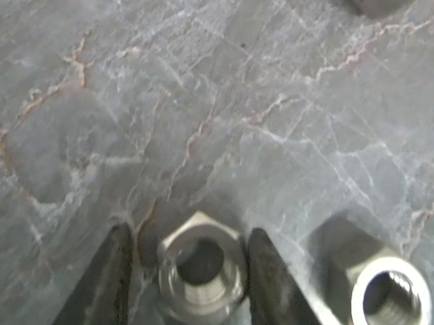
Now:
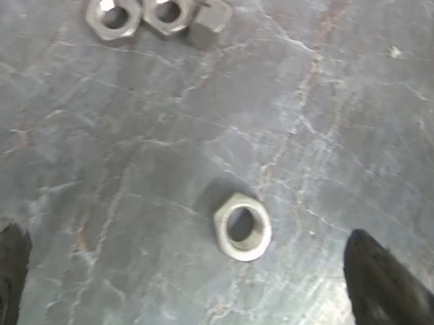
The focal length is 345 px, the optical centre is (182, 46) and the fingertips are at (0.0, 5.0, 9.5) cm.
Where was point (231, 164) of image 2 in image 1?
[369, 196]
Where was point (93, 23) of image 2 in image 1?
out of view
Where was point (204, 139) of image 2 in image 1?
[336, 149]
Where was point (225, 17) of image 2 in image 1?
out of view
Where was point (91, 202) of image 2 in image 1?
[158, 194]
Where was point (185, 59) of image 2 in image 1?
[329, 24]
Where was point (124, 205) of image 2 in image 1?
[205, 212]
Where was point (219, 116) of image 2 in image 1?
[364, 120]
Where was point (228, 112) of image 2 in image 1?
[378, 119]
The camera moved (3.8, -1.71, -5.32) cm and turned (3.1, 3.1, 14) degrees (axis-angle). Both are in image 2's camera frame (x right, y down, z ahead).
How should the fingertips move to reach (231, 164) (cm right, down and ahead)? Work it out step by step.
Same point in image 1: (369, 196)
Lens distortion: small
With the camera's turn undone = (369, 196) rotated by (-3.1, -3.1, -14) degrees = (382, 166)
Parallax in x = 382 - 231 = 151 px
Pixels from centre = 382 - 182 = 200 px
Depth = (focal length × move right - pixels from centre × move ahead) / parallax = (345 × 3.8 - 200 × (-5.32)) / 151 = (1311 - (-1064)) / 151 = 2375 / 151 = 15.7 cm
Right of the camera ≈ 2.2 cm
Down from the camera ≈ 5.0 cm
From the fingertips = (right, down, depth) - fingertips = (2.2, 5.0, 15.7) - (0.0, 5.0, 9.5) = (2.2, 0.0, 6.2) cm
Would the fingertips close on that exact spot? no
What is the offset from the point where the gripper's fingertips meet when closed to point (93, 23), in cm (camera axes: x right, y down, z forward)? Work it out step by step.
Same point in image 1: out of view, so can't triangulate
Estimated depth ≈ 15.8 cm
Right of the camera = (x - centre x) × depth / focal length = (93 - 182) × 15.8 / 345 = -4.1 cm
Down from the camera = (y - centre y) × depth / focal length = (23 - 46) × 15.8 / 345 = -1.1 cm
From the fingertips = (right, down, depth) - fingertips = (-4.1, -1.1, 15.8) - (0.0, 5.0, 9.5) = (-4.1, -6.1, 6.3) cm
Would the fingertips close on that exact spot? no
